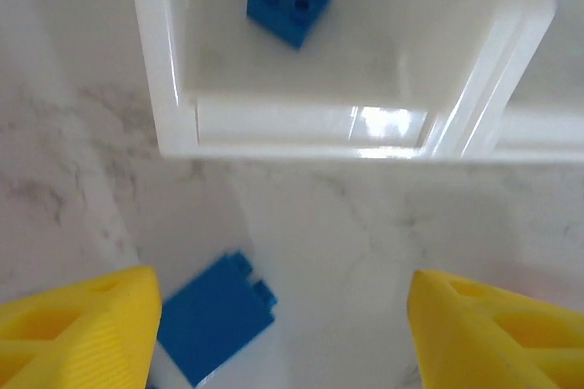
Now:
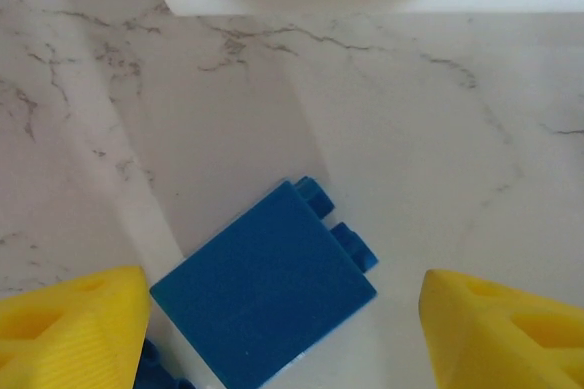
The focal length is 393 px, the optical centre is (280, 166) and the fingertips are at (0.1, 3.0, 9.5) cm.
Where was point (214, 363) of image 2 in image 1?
[180, 362]
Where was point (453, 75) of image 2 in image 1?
[332, 187]
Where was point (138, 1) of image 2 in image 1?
[136, 138]
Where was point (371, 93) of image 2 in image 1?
[282, 197]
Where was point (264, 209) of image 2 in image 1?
[211, 271]
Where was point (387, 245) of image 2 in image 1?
[291, 291]
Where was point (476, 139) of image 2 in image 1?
[346, 226]
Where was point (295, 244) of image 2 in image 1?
[229, 291]
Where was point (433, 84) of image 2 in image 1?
[320, 192]
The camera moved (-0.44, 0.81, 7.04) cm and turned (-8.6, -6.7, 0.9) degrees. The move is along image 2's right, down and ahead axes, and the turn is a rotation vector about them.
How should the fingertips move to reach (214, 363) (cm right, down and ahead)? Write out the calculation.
Match in image 1: (180, 362)
Lens distortion: small
Without the rotation = (180, 362) rotated by (8.6, 6.7, -0.9) degrees = (235, 291)
Disparity in y = 291 - 363 = -72 px
Pixels from centre = 291 - 166 = 125 px
Depth = (focal length * move down - pixels from centre * move ahead) / disparity = (393 * 0.81 - 125 * 7.04) / (-72) = (318.33 - 880) / (-72) = -561.67 / (-72) = 7.8 cm
Right of the camera = (x - centre x) * depth / focal length = (214 - 280) * 7.8 / 393 = -1.3 cm
Down from the camera = (y - centre y) * depth / focal length = (363 - 166) * 7.8 / 393 = 3.9 cm
Offset = (right, down, depth) - fingertips = (-1.3, 3.9, 7.8) - (0.1, 3.0, 9.5) = (-1.4, 0.9, -1.7) cm
Is that point where the fingertips would close? yes
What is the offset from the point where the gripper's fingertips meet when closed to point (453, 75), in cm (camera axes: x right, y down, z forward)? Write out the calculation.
Match in image 1: (332, 187)
Lens distortion: small
Without the rotation = (332, 187) rotated by (8.6, 6.7, -0.9) degrees = (380, 126)
Disparity in x = 380 - 453 = -73 px
Pixels from centre = 380 - 280 = 100 px
Depth = (focal length * move right - pixels from centre * move ahead) / disparity = (393 * (-0.44) - 100 * 7.04) / (-73) = (-172.92 - 704) / (-73) = -876.92 / (-73) = 12.0 cm
Right of the camera = (x - centre x) * depth / focal length = (453 - 280) * 12.0 / 393 = 5.3 cm
Down from the camera = (y - centre y) * depth / focal length = (75 - 166) * 12.0 / 393 = -2.8 cm
Offset = (right, down, depth) - fingertips = (5.3, -2.8, 12.0) - (0.1, 3.0, 9.5) = (5.2, -5.8, 2.5) cm
Is that point where the fingertips would close? no
